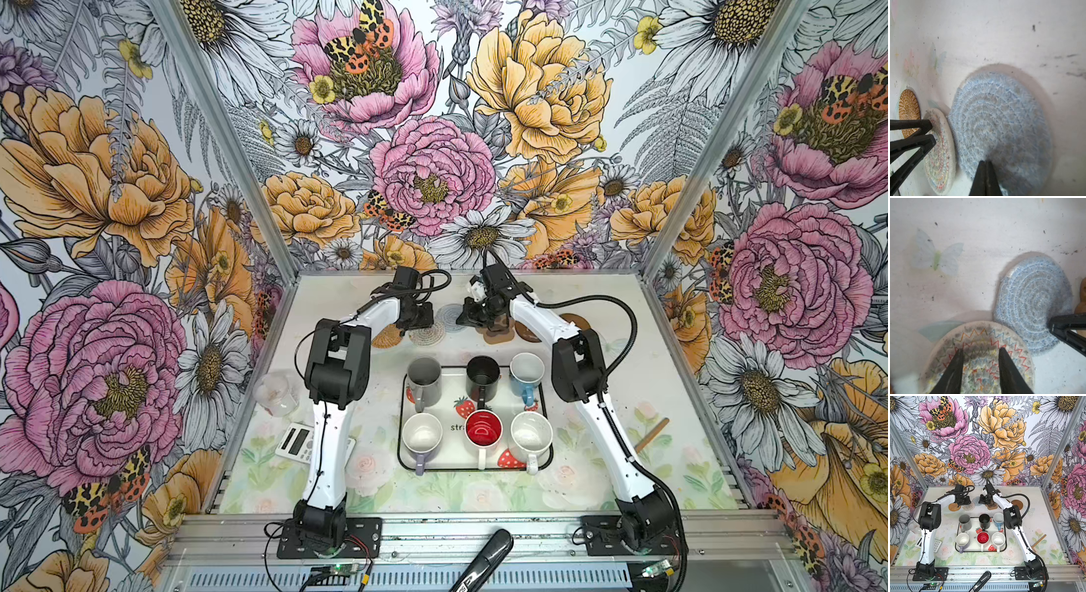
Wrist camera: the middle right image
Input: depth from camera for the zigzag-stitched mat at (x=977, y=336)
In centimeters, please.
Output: 10.3
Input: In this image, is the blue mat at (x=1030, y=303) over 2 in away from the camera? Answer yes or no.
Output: Yes
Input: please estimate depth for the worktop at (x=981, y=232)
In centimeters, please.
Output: 10.7
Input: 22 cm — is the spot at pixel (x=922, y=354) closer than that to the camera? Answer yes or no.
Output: Yes
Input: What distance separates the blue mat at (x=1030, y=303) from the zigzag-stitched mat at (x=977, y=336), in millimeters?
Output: 67
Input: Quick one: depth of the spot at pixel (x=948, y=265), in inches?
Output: 3.8
